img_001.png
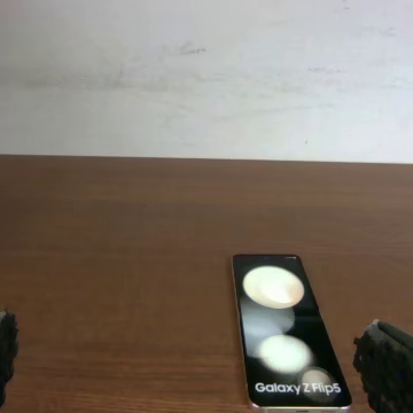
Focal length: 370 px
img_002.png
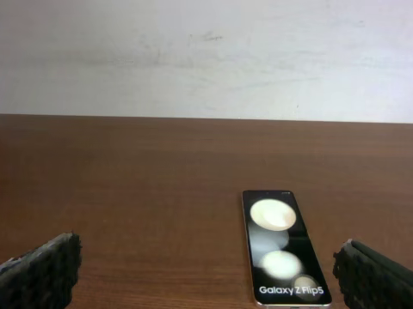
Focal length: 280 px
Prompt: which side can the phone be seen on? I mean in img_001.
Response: right

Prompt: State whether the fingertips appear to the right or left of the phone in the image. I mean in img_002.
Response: left

